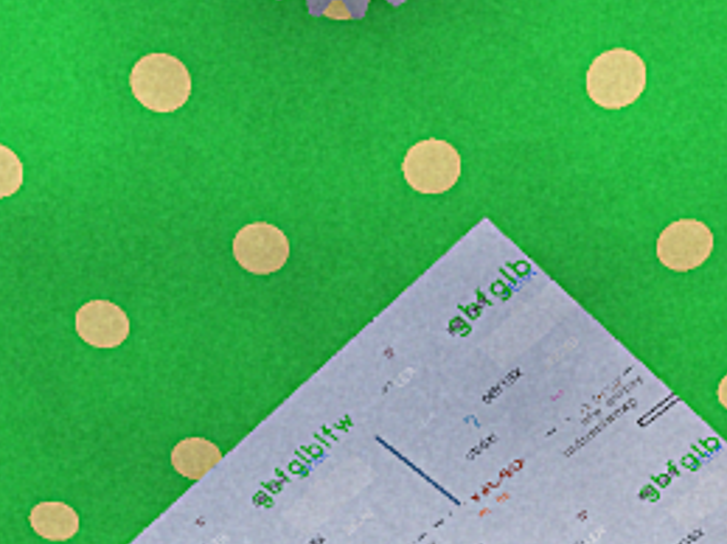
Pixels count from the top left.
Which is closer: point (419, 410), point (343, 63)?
point (343, 63)
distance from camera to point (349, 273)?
approximately 8.5 inches
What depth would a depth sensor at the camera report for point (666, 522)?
approximately 9.6 inches
